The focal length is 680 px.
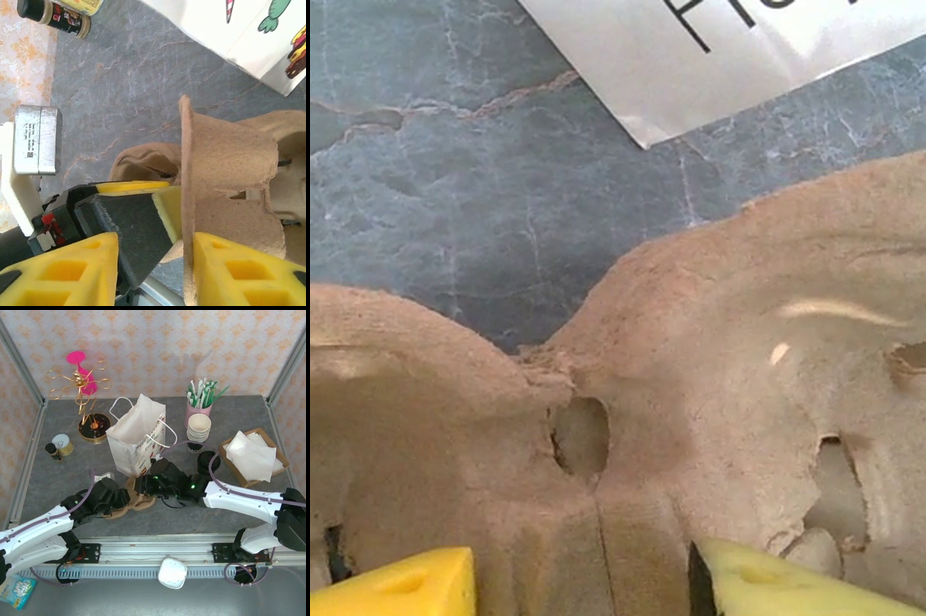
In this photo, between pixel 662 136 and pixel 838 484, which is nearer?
pixel 838 484

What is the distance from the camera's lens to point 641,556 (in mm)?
90

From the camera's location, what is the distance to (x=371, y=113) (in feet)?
0.471

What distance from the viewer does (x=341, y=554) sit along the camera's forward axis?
0.351ft

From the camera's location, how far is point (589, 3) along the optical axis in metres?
0.149

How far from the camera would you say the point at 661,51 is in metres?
0.149

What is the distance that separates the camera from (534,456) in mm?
97

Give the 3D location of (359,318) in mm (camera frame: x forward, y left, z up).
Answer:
(88, 34, -1)

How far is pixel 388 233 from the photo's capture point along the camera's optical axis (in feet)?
0.475

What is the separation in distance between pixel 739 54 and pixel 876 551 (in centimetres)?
9.6

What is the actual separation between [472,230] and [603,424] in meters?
0.074

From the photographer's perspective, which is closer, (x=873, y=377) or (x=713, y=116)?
(x=873, y=377)

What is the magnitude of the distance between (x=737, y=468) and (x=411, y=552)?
50 millimetres

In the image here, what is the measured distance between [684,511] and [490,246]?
88mm

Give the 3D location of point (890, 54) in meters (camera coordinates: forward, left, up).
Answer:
(0.245, -0.095, 0.089)

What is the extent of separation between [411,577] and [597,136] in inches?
4.90

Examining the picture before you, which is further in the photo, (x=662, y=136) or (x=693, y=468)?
(x=662, y=136)

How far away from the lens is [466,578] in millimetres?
80

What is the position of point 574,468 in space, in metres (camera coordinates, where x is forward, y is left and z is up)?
(0.098, 0.006, -0.023)

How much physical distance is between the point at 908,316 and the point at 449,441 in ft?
0.220

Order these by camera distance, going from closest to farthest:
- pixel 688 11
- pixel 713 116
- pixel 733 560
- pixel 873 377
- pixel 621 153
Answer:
pixel 733 560 < pixel 873 377 < pixel 688 11 < pixel 713 116 < pixel 621 153

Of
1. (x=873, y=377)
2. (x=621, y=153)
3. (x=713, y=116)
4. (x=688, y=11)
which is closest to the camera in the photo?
(x=873, y=377)

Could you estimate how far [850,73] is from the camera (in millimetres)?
233
